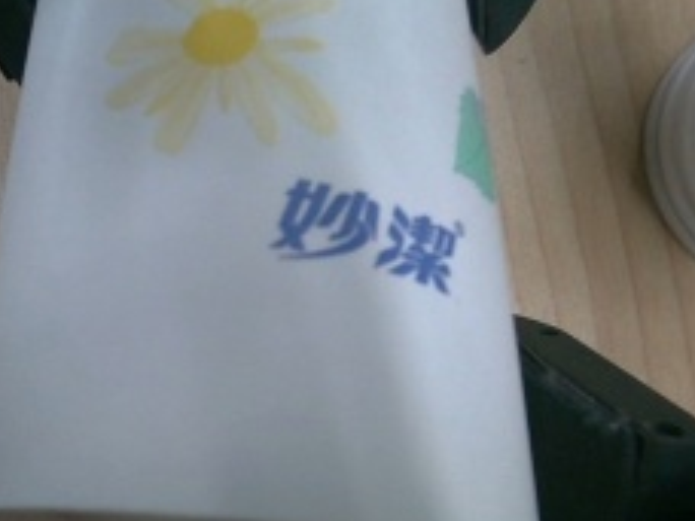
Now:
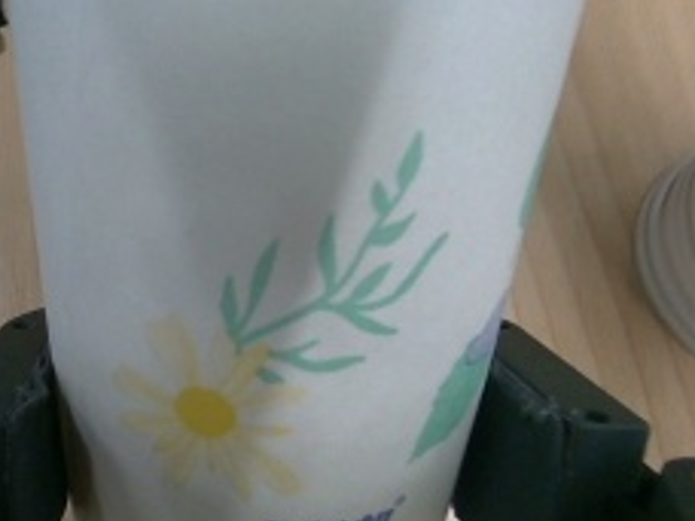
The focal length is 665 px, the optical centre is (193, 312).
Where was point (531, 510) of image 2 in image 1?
on the gripper
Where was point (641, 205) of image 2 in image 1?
[657, 86]
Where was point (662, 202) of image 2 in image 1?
[681, 84]
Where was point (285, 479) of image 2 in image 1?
moved
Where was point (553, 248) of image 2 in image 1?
[550, 141]
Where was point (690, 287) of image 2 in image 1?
out of view
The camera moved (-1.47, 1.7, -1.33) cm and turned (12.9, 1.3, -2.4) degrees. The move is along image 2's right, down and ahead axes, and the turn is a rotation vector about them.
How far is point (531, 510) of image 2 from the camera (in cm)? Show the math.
Match in image 1: it moves with the camera, so can't triangulate
Estimated depth ~ 7.4 cm
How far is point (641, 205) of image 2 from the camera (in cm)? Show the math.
Match in image 1: (657, 86)
Lens distortion: small
Without the rotation = (657, 86) rotated by (-12.9, -1.3, 2.4) degrees = (620, 263)
Disparity in y = 263 - 205 = 58 px
Pixels from centre = 263 - 312 = -49 px
Depth = (focal length * move down - pixels from centre * move ahead) / disparity = (665 * 1.7 - (-49) * (-1.33)) / 58 = (1130.5 - 65.17) / 58 = 1065.33 / 58 = 18.4 cm
